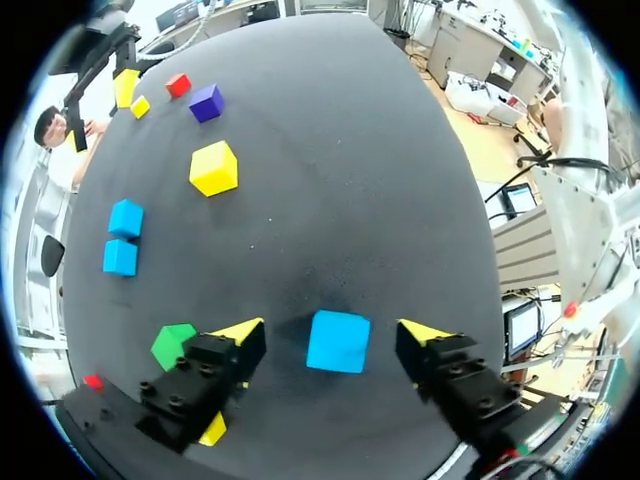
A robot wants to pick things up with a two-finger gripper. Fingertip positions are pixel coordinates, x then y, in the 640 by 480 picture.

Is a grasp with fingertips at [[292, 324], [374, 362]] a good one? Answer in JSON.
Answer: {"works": true}

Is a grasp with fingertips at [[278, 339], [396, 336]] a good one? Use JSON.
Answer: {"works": true}

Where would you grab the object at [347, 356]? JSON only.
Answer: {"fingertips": [[296, 329], [378, 340]]}

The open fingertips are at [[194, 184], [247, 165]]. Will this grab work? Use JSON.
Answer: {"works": true}

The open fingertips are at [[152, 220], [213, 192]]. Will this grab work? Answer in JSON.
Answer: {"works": false, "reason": "finger_hits_object"}

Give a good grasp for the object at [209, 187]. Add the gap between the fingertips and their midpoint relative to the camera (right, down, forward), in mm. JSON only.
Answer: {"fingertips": [[185, 184], [260, 160]], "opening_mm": 76, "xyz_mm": [-94, -61, 154]}

